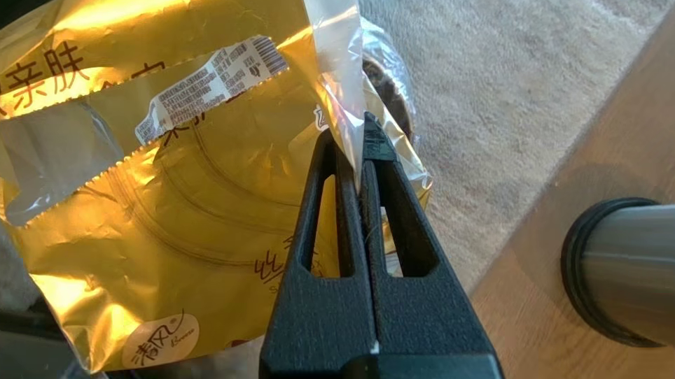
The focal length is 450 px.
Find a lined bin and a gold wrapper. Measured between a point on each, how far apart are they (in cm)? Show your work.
Lined bin: pixel (388, 85), depth ≈ 44.2 cm
Gold wrapper: pixel (160, 131), depth ≈ 12.6 cm
Offset in the image plane ≈ 12.8 cm
Depth offset = 44.2 - 12.6 = 31.6 cm
Straight-line distance = √(offset in the image plane² + depth offset²) = √(12.8² + 31.6²) = 34.1 cm
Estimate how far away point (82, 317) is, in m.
0.137
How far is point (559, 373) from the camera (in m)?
0.704
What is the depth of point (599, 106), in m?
0.763
